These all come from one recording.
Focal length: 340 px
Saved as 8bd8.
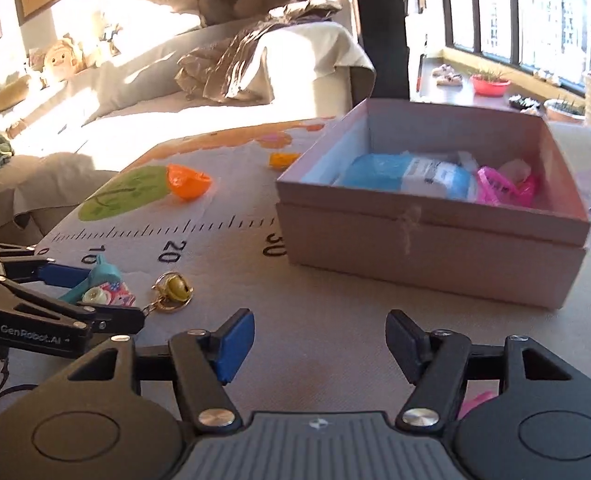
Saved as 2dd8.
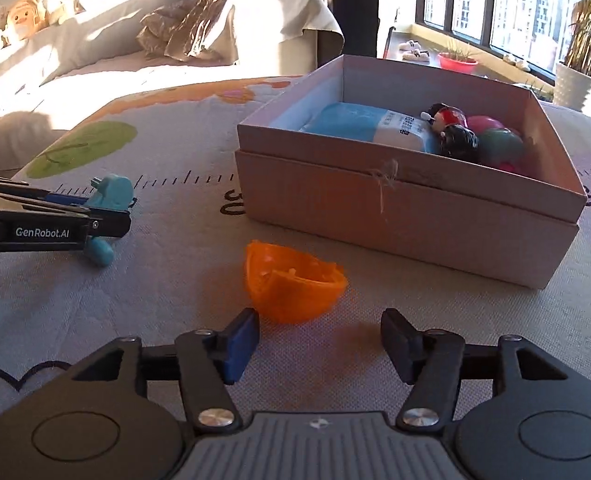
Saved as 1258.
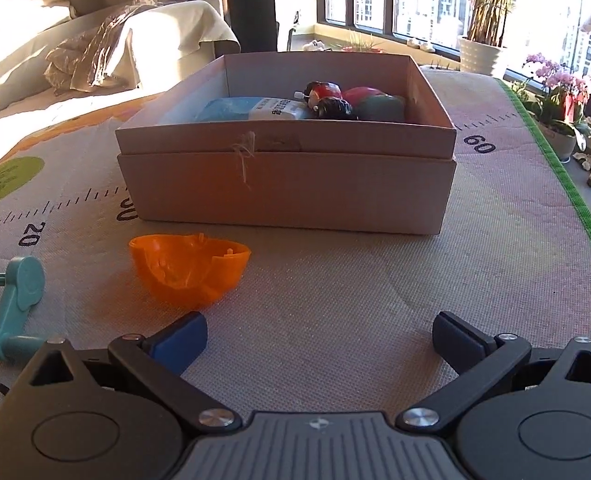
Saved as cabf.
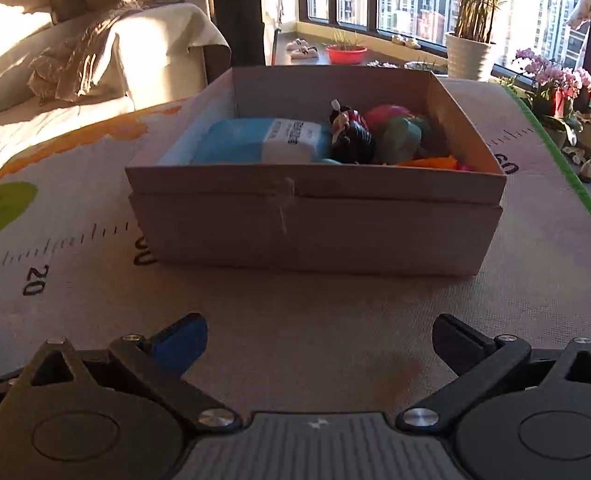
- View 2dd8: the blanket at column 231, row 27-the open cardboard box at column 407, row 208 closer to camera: the open cardboard box
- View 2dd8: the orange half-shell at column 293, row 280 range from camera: 13 centimeters
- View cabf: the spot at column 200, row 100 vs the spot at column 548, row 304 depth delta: 9 centimeters
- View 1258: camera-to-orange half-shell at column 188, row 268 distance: 14 centimeters
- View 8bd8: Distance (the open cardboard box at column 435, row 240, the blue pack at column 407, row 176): 8 centimeters
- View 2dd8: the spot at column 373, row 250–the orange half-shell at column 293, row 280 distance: 9 centimeters
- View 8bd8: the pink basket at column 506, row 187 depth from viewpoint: 22 centimeters
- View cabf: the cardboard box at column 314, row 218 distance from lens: 17 centimeters
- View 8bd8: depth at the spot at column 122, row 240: 33 centimeters
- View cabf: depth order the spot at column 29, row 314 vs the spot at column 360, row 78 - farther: the spot at column 360, row 78
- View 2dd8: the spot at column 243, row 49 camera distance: 85 centimeters
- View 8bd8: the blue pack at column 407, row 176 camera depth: 24 centimeters
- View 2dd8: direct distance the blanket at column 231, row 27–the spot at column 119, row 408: 98 centimeters
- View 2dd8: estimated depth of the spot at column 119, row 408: 5 centimeters
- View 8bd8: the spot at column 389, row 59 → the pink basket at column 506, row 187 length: 139 centimeters
